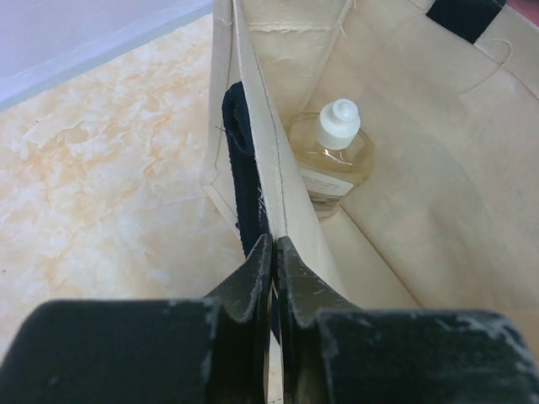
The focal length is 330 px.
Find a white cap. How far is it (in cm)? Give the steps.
Location: (339, 122)
Edges: (332, 149), (345, 99)
Span in pixels = √((345 − 332)² + (149 − 99)²) = 52 px
Physical span ≈ 3.7 cm
Depth = focal length × physical span ÷ span in pixels = 330 × 3.7 ÷ 52 = 23.5 cm
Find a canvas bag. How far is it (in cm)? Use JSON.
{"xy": [439, 231], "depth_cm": 29.9}
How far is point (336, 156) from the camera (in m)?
0.255
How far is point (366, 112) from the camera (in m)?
0.292
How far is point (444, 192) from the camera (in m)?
0.281
